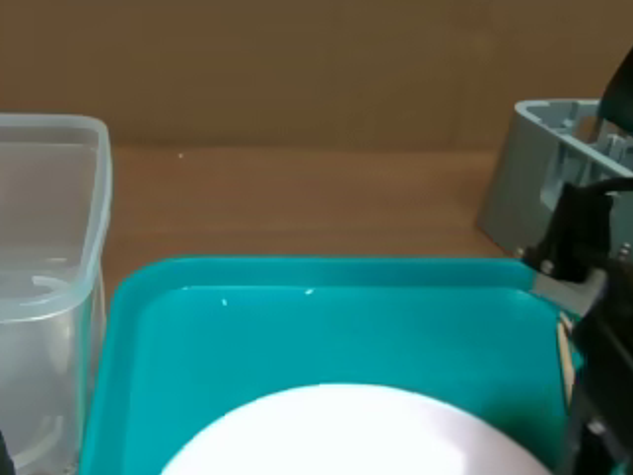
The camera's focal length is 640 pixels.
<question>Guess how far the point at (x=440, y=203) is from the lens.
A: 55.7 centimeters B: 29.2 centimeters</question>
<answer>A</answer>
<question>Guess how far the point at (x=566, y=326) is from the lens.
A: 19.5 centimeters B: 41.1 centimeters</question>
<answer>B</answer>
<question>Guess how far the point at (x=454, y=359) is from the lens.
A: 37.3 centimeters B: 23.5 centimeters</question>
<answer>A</answer>
